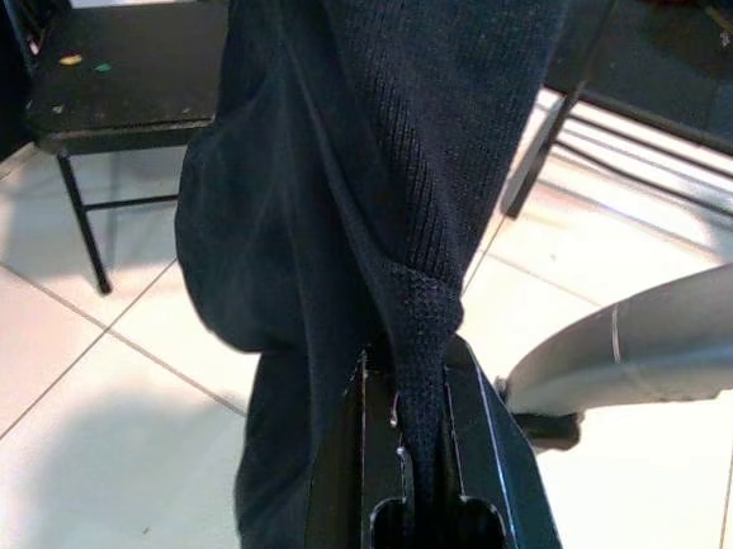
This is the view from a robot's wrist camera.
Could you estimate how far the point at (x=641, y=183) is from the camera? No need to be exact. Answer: Around 1171 mm.
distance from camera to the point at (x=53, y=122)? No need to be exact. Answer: Around 679 mm.
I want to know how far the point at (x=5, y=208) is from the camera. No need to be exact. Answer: Around 1015 mm.
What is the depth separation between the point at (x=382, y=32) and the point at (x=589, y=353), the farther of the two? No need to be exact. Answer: Around 380 mm.
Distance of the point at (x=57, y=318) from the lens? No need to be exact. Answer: Around 893 mm.
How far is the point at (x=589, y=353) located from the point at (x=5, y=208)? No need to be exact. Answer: Around 1102 mm.
